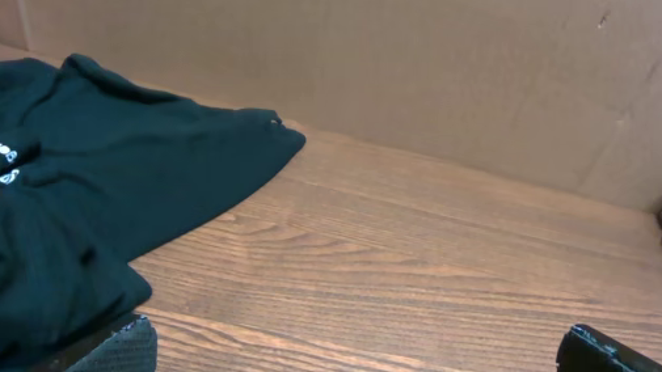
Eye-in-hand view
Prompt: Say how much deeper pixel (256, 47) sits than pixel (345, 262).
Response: Roughly 186 millimeters.

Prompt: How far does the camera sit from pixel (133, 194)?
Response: Roughly 370 millimeters.

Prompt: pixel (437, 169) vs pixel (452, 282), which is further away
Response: Pixel (437, 169).

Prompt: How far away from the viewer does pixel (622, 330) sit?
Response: Roughly 379 millimeters.

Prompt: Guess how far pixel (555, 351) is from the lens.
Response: Roughly 337 millimeters.

